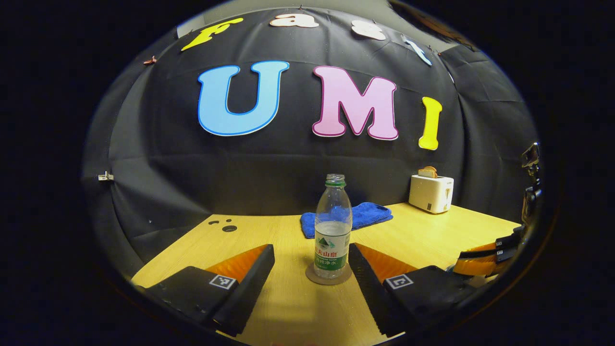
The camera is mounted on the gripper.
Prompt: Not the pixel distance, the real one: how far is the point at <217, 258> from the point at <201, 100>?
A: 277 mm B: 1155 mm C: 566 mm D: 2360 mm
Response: C

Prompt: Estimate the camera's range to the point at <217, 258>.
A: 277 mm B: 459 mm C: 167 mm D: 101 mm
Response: A

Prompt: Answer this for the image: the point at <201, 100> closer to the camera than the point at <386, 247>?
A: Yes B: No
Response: B

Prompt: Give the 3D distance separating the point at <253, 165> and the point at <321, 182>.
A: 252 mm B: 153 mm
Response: A

